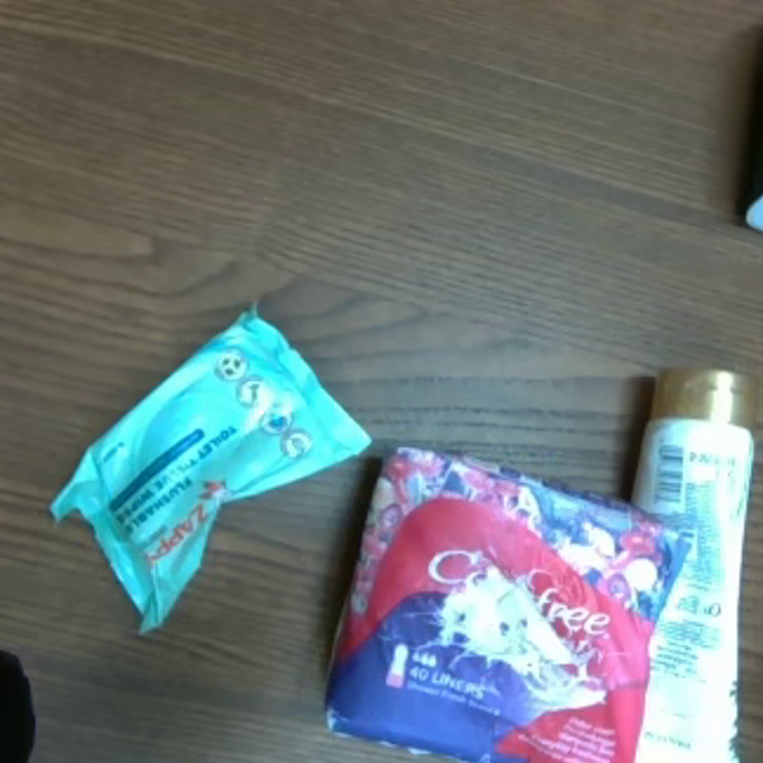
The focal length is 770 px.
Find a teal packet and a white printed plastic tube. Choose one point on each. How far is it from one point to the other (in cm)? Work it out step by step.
Teal packet: at (239, 427), depth ≈ 33.0 cm
White printed plastic tube: at (700, 443), depth ≈ 34.0 cm
Offset across the image ≈ 20.3 cm
Depth offset = 34.0 - 33.0 = 1.0 cm
Straight-line distance = √(offset across the image² + depth offset²) = √(20.3² + 1.0²) = 20.3 cm
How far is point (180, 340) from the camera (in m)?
0.356
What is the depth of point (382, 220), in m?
0.377
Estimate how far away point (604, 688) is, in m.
0.302
